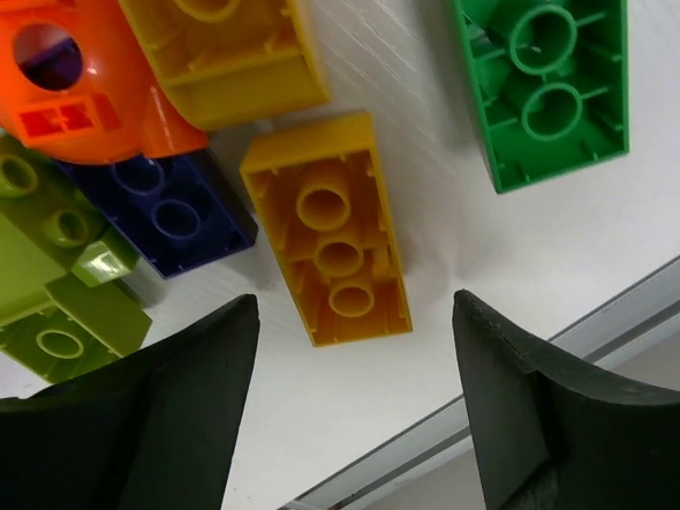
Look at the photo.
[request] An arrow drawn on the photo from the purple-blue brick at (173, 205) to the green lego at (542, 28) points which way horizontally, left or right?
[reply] Right.
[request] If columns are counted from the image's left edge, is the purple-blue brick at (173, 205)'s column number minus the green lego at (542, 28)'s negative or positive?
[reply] Negative.
